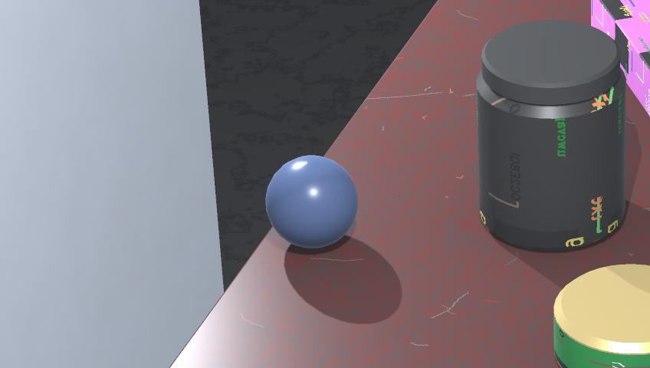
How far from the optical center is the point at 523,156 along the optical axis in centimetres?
154.9

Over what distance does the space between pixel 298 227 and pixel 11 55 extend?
0.304 meters

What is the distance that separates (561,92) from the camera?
1526 millimetres

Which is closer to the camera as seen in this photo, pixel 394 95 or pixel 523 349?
pixel 523 349

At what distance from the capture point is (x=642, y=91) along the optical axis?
1.717 meters

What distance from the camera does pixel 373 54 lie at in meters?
3.435

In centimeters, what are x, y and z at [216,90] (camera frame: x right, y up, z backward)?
(-13.6, 11.8, -337.6)

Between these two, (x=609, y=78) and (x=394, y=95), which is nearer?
(x=609, y=78)

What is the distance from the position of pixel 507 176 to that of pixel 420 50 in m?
0.256

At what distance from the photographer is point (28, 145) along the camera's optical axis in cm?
182.5

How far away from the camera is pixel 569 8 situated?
1.842 m

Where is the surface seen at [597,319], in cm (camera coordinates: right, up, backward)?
(14.8, -7.3, -146.1)

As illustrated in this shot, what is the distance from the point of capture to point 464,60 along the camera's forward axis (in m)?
1.787

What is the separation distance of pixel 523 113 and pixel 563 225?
0.253 feet

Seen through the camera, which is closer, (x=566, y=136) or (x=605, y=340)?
(x=605, y=340)

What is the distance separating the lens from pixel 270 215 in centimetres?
158.3

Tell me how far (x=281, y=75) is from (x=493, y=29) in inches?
62.49

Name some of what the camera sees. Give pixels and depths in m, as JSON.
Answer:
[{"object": "ball", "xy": [312, 202], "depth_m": 1.566}]
